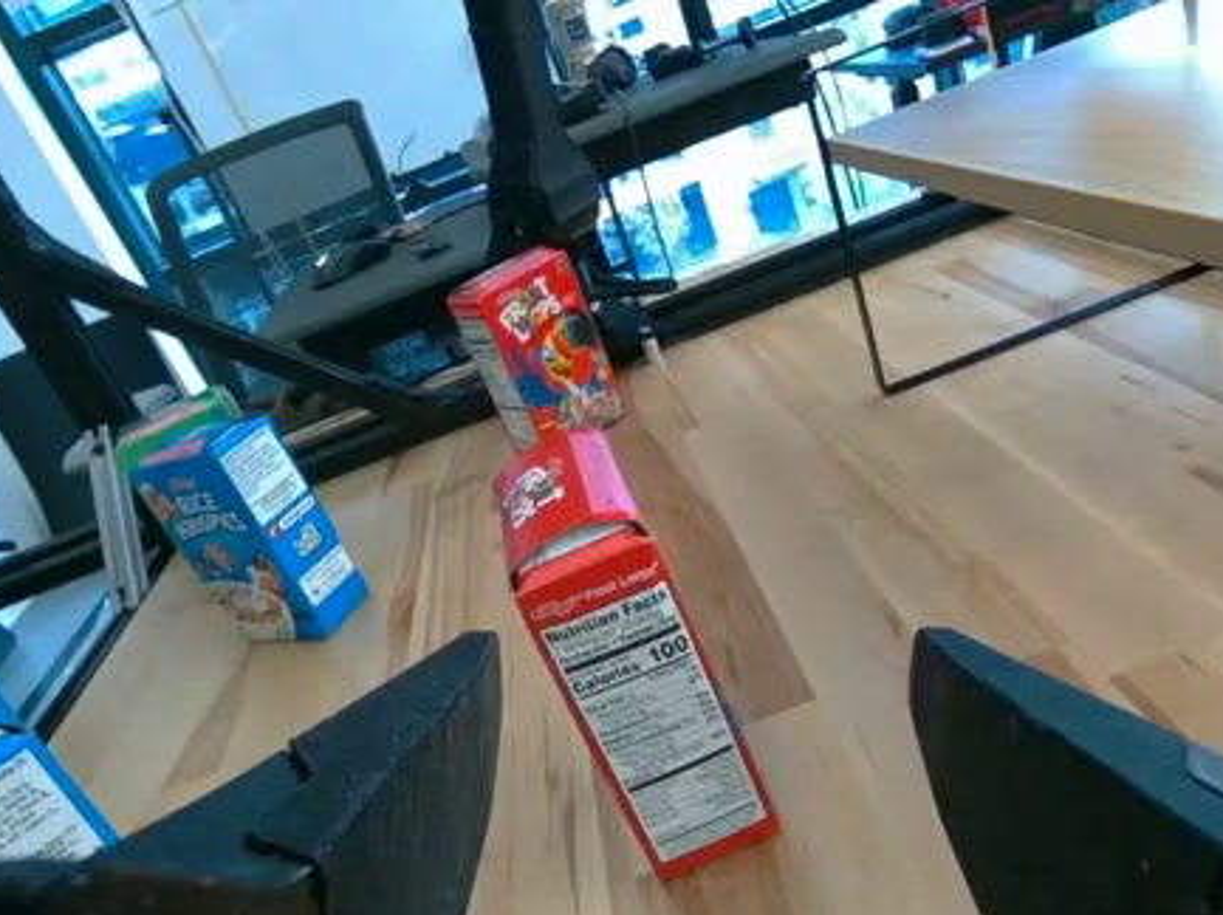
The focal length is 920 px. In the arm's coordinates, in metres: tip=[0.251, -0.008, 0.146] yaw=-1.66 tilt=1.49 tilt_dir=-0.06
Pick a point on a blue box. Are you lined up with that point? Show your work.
Blue box: pixel (221, 484)
Spot straight below the gripper: below the picture
Error right in the picture ~ -0.249 m
Error up in the picture ~ 0.337 m
Picture right, in the arm's axes = (cos(yaw), sin(yaw)) = (cos(-1.66), sin(-1.66)) = (-0.089, -0.996)
Picture up, in the arm's axes = (-sin(yaw), cos(yaw)) = (0.996, -0.089)
Move = error right * picture right + error up * picture up = -0.249 * (-0.089, -0.996) + 0.337 * (0.996, -0.089) = (0.358, 0.218) m
Goal = tip + move = (0.251, -0.008) + (0.358, 0.218) = (0.609, 0.210) m
Length of the move = sqrt(0.358**2 + 0.218**2) = 0.419 m
Lined up (within 0.02 m)? 0.419 >= 0.02, so no
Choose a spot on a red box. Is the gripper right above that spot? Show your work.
Red box: pixel (597, 594)
Spot straight below the gripper: below the picture
Error right in the picture ~ -0.037 m
Error up in the picture ~ 0.113 m
Picture right, in the arm's axes = (cos(yaw), sin(yaw)) = (cos(-1.66), sin(-1.66)) = (-0.089, -0.996)
Picture up, in the arm's axes = (-sin(yaw), cos(yaw)) = (0.996, -0.089)
Move = error right * picture right + error up * picture up = -0.037 * (-0.089, -0.996) + 0.113 * (0.996, -0.089) = (0.116, 0.027) m
Goal = tip + move = (0.251, -0.008) + (0.116, 0.027) = (0.367, 0.019) m
Length of the move = sqrt(0.116**2 + 0.027**2) = 0.119 m
Lined up (within 0.02 m)? 0.119 >= 0.02, so no
